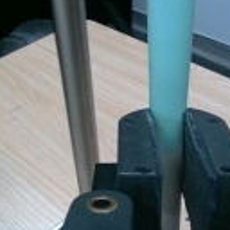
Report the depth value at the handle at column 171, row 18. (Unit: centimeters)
8.2 cm.

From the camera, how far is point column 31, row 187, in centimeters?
48.6 cm.

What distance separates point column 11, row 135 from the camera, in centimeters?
56.2 cm.

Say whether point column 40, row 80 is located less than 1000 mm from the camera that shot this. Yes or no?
Yes.

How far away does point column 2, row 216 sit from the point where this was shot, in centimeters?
45.5 cm.

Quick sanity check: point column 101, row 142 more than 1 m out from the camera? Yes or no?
No.

